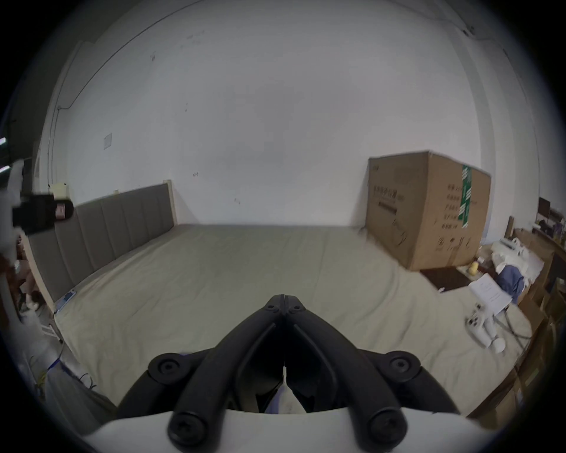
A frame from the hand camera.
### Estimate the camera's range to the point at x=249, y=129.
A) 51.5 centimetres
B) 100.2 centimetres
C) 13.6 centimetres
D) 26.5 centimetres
B)

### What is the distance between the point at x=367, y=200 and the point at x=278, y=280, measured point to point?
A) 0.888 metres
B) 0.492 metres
A)

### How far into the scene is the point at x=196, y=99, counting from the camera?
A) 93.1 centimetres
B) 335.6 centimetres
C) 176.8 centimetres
A)

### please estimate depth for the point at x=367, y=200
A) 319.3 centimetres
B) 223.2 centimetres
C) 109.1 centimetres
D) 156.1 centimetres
C)

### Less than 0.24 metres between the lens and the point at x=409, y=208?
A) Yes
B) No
B)

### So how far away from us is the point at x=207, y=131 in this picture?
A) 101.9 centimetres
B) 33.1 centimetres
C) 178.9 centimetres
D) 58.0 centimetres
A)

